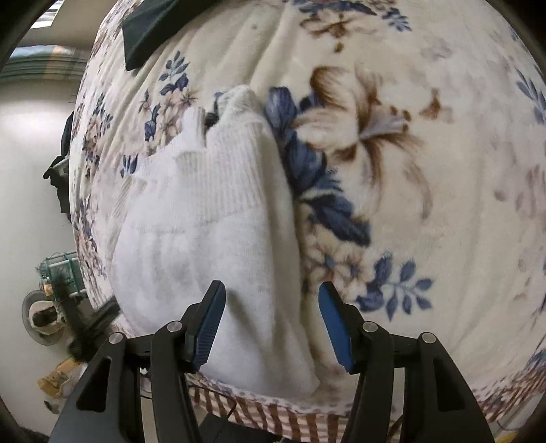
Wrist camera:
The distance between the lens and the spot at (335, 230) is 16.4 cm.
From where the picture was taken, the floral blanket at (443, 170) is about 11.6 cm away.
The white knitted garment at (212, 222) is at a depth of 14.1 cm.
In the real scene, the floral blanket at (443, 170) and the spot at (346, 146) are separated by 8.2 cm, point to point.
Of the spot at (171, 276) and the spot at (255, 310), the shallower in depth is the spot at (255, 310).
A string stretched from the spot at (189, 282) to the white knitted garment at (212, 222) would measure 5.6 cm.
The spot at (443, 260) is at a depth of 12.8 cm.
